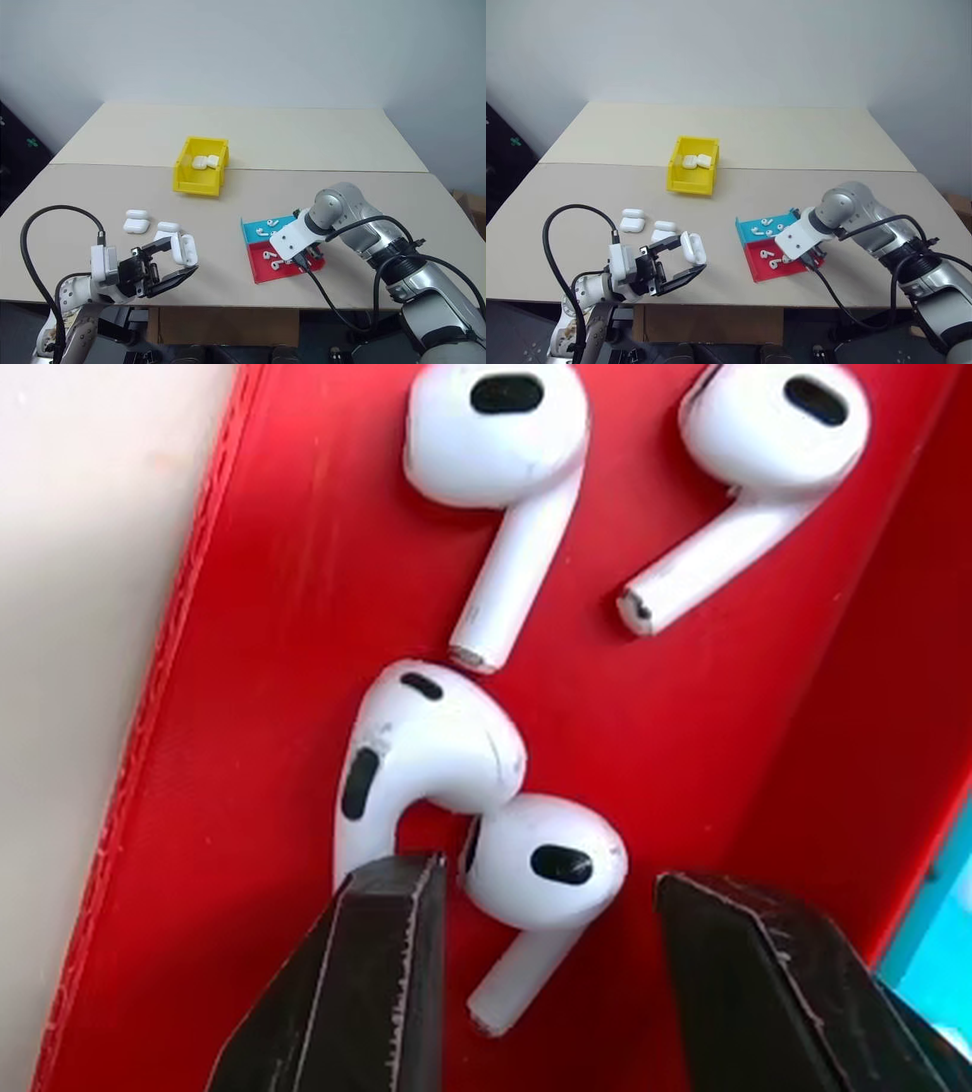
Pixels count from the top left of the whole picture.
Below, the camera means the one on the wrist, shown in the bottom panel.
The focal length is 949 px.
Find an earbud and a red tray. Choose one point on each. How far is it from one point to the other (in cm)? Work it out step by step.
Earbud: pixel (546, 868), depth ≈ 10.0 cm
Red tray: pixel (192, 982), depth ≈ 10.8 cm
Offset in the image plane ≈ 4.2 cm
Depth offset = 10.8 - 10.0 = 0.8 cm
Total distance = sqrt(offset in the image plane^2 + depth offset^2) = sqrt(4.2^2 + 0.8^2) = 4.3 cm
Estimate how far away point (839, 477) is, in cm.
9.2
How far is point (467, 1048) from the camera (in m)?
0.117
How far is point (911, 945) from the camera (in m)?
0.091
